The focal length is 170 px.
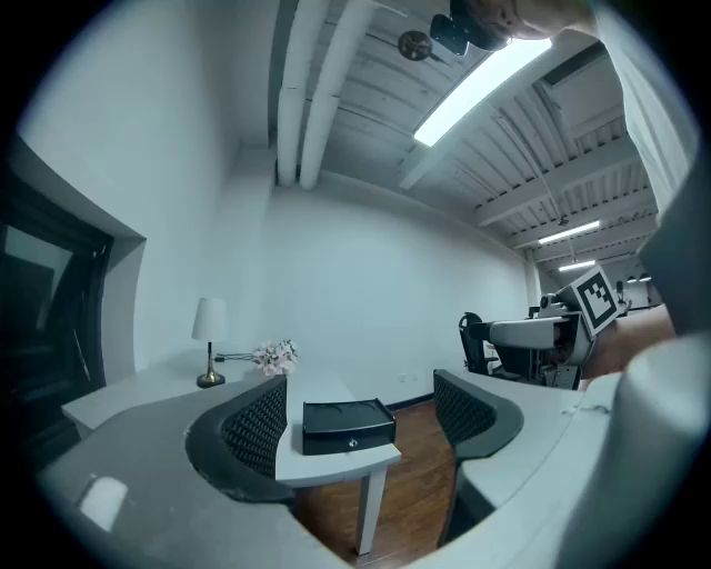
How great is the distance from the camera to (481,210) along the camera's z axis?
2.19 meters

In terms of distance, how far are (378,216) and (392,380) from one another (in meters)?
1.79

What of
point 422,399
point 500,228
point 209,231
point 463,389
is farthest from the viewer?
point 500,228

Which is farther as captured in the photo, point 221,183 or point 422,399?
point 422,399

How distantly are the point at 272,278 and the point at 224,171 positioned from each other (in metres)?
1.03

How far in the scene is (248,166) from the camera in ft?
3.89

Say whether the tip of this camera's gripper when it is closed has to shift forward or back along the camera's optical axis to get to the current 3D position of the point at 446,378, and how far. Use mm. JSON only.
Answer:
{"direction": "back", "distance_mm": 37}

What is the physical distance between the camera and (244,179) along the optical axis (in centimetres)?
117.2

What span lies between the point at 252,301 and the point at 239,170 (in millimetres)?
1196

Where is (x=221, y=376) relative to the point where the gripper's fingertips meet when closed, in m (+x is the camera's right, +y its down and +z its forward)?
(-0.629, 0.364, 0.479)

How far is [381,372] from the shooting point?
1588 millimetres

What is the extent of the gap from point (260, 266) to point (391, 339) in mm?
1439

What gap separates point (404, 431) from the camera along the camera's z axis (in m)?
1.21

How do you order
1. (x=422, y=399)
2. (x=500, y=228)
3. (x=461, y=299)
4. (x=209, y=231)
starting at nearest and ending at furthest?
(x=209, y=231), (x=422, y=399), (x=461, y=299), (x=500, y=228)

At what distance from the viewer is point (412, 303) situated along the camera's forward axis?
1.79 m

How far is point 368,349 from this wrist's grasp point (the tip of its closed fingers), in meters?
1.58

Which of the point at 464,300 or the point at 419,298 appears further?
the point at 464,300

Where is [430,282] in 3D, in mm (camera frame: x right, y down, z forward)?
(872, -30, 1897)

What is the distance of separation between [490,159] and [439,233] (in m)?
1.14

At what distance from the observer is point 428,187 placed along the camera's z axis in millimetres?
2016

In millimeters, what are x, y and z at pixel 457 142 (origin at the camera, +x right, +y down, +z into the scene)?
(1042, -1489, 1275)

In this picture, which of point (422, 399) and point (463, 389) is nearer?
point (463, 389)

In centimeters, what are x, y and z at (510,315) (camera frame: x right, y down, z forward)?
(289.8, 56.3, 249.2)

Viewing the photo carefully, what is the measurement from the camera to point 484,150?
1.27 meters

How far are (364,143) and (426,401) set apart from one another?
3053mm

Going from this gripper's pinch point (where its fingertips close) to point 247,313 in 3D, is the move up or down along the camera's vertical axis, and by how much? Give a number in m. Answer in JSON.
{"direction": "down", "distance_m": 0.163}

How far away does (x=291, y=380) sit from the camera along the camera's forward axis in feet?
2.42
